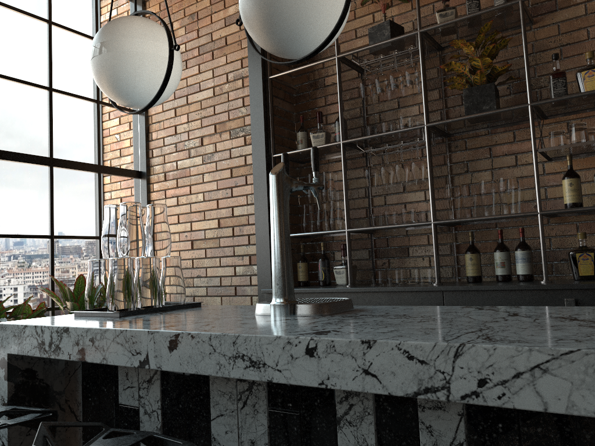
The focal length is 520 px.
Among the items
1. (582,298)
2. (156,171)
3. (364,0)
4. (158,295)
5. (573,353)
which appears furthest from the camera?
(156,171)

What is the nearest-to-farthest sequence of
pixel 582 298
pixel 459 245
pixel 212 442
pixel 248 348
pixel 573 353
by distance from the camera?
pixel 573 353 < pixel 248 348 < pixel 212 442 < pixel 582 298 < pixel 459 245

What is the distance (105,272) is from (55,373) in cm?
40

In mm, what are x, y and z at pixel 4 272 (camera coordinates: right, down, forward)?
(-1913, 321, 3369)

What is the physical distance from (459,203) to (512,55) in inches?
38.4

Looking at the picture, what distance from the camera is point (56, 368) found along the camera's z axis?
73.9 inches

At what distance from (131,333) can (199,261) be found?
8.49ft

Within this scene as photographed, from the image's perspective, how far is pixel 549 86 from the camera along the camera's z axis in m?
2.78

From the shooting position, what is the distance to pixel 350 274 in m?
3.25

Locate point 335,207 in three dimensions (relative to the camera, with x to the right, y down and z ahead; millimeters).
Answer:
(255, -103, 3454)

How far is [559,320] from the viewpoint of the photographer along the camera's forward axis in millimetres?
1137

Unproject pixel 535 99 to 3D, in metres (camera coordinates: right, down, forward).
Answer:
(1.39, -0.72, 3.01)

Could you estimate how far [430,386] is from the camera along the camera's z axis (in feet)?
3.00

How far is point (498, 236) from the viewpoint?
10.2 ft

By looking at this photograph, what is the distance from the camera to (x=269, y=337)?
112 centimetres

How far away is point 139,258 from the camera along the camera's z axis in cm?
196

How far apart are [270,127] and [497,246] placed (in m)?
1.72

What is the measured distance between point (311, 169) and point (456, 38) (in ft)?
4.39

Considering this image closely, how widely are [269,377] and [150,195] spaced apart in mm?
3436

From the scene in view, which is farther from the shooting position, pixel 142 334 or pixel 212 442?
pixel 212 442

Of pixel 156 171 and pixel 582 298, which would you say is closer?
pixel 582 298

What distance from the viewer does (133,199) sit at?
4266mm

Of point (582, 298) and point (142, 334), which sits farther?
point (582, 298)
